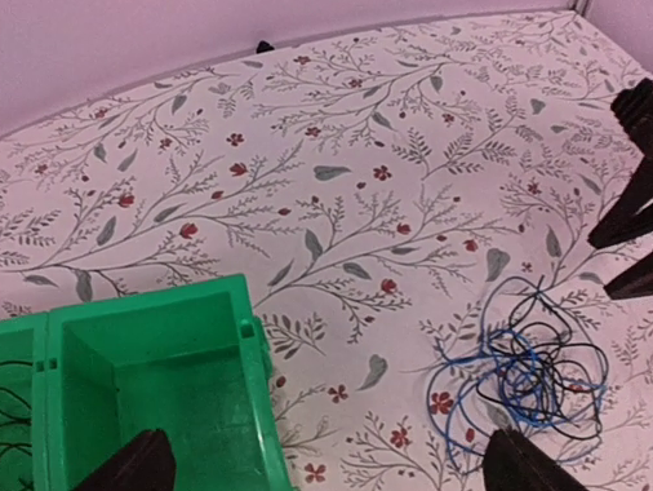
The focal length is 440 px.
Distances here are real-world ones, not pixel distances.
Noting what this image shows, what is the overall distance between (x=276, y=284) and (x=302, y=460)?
12.7cm

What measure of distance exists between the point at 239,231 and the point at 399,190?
0.138 metres

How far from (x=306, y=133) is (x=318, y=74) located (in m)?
0.099

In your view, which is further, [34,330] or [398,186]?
[398,186]

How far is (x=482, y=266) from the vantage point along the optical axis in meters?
0.327

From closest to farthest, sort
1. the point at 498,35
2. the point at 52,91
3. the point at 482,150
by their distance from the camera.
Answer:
the point at 482,150
the point at 52,91
the point at 498,35

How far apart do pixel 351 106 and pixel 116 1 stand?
28.6cm

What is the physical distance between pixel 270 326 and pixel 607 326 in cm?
26.1

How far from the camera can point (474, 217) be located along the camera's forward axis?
1.158ft

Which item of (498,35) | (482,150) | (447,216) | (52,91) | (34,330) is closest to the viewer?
(34,330)

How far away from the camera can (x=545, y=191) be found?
0.369 m

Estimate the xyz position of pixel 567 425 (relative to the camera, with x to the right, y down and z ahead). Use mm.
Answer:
(166, 126, 257)

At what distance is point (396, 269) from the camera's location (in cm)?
32.7

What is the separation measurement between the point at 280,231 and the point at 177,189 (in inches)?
4.16

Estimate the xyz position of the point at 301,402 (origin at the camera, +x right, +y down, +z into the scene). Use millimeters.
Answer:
(-16, 102, 273)

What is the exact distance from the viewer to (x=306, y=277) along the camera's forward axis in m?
0.324

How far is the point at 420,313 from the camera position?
0.307 metres

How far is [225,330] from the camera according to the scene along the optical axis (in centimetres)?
26.7

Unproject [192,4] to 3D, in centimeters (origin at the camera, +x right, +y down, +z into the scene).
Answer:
(-15.3, -27.3, 43.4)

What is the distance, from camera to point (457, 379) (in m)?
0.280

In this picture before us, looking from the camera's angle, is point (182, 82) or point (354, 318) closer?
point (354, 318)

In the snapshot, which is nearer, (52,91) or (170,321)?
(170,321)

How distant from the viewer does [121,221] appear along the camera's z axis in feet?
1.155
